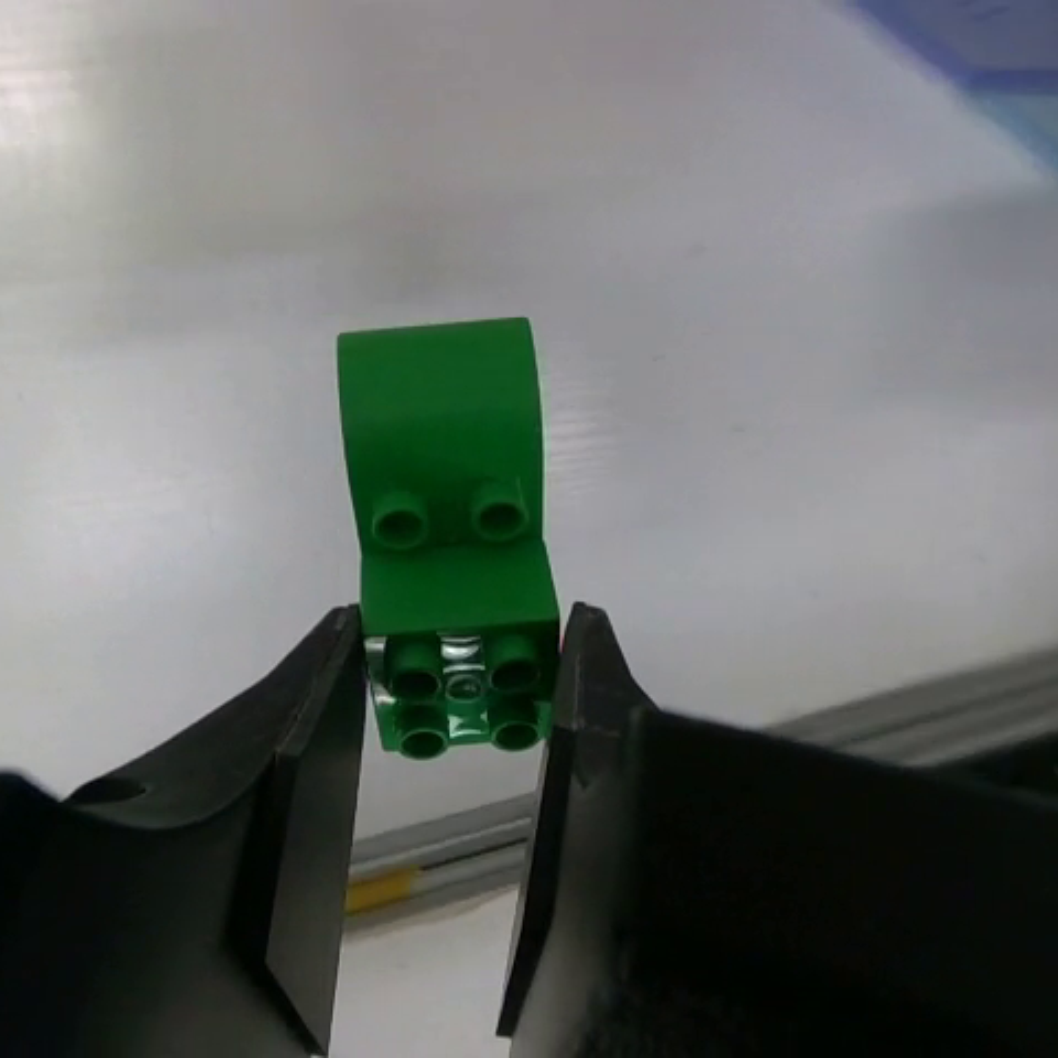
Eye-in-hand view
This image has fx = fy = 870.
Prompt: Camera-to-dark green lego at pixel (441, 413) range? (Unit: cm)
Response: ~13.8cm.

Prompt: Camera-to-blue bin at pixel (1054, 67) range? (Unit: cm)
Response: ~21.8cm.

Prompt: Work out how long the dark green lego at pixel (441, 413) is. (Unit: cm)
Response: ~7.1cm.

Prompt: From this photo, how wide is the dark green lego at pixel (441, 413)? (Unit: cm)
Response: ~3.0cm.

